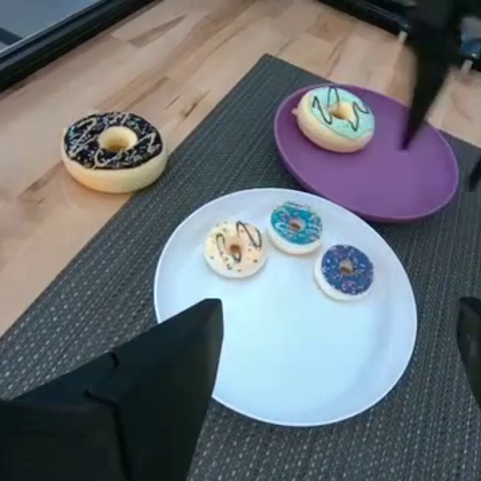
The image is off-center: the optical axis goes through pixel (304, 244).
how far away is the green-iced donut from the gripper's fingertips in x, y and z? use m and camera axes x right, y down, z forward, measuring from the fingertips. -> (0.023, -0.151, 0.335)
